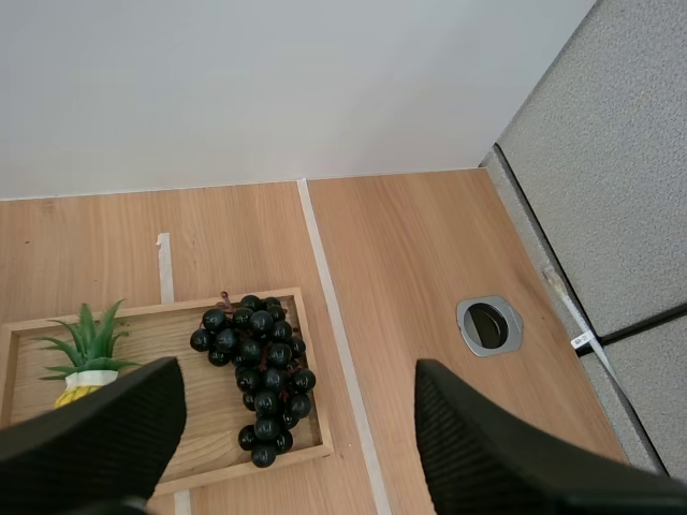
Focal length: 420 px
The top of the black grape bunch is 6 cm above the work surface.
